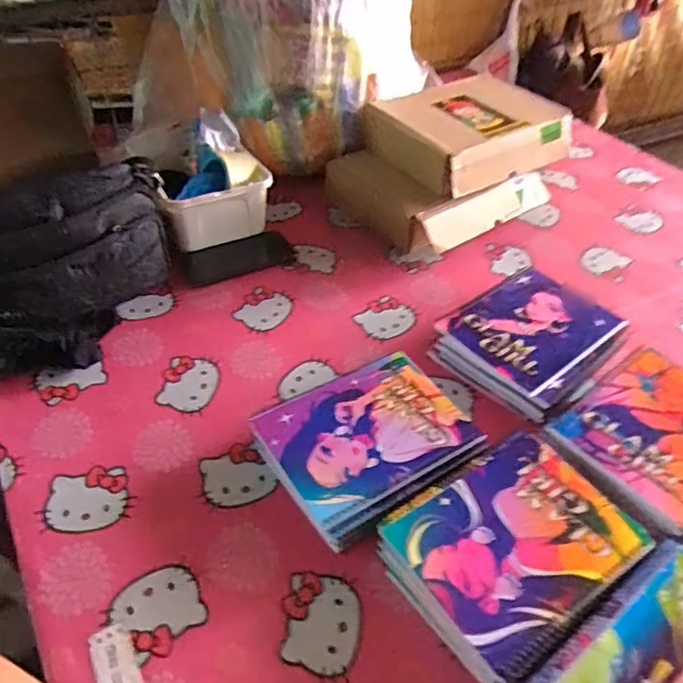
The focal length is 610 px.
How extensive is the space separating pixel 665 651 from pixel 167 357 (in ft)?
1.929

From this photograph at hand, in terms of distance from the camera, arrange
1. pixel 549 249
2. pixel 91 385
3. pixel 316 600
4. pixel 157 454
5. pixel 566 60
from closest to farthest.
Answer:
pixel 316 600
pixel 157 454
pixel 91 385
pixel 549 249
pixel 566 60

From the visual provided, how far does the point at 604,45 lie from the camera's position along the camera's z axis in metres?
1.646

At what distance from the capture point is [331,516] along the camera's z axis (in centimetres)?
56.5

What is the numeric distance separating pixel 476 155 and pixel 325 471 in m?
0.556

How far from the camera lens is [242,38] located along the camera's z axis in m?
0.938

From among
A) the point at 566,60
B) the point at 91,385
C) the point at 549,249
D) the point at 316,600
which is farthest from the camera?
the point at 566,60

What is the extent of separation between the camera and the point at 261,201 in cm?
88.9

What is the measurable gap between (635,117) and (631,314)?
150.2 cm

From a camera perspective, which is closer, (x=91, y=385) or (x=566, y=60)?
(x=91, y=385)

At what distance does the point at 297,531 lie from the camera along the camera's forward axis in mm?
592

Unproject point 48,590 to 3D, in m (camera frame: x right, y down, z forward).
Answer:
(-0.264, 0.224, 0.547)

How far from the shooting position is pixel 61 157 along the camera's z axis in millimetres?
963

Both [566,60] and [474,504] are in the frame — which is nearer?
[474,504]

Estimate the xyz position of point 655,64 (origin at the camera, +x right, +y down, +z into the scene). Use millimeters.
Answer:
(977, -861, 1881)

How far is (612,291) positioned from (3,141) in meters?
1.000

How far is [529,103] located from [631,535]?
2.459 ft

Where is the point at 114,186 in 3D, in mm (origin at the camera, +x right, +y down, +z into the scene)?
(-296, -202, 780)

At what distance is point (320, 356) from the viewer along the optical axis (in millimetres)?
764

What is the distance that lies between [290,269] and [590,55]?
49.70 inches

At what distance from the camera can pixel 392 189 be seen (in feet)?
3.174

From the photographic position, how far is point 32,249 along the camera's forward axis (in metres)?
0.702
